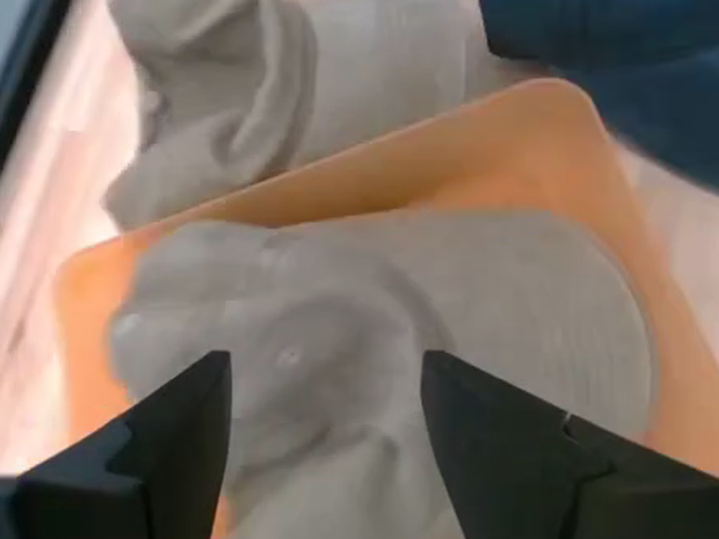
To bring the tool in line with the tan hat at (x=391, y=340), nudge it right.
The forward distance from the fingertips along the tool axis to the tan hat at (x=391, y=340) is 5.5 centimeters.
